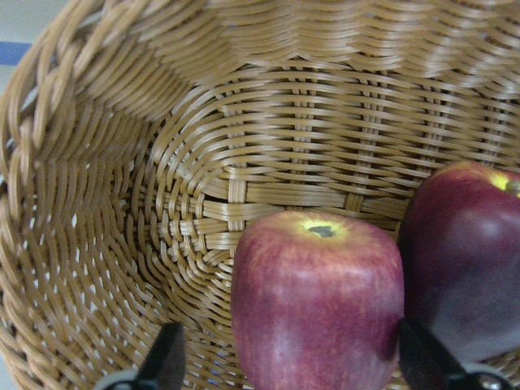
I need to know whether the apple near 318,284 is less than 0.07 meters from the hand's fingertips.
Yes.

